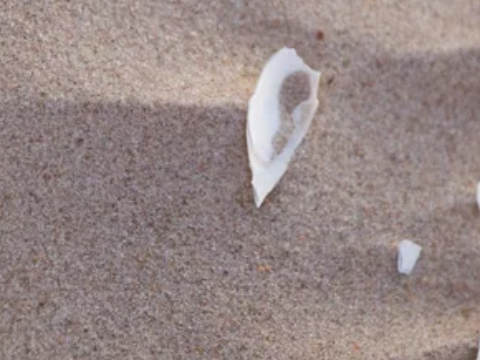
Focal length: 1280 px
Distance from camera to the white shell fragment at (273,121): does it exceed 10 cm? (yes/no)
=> Yes
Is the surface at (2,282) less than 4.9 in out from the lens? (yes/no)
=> No
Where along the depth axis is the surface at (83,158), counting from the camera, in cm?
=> About 26.8 cm from the camera.
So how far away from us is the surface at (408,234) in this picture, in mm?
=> Around 281 mm.
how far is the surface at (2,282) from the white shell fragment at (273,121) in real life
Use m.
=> I'd say 0.066 m.
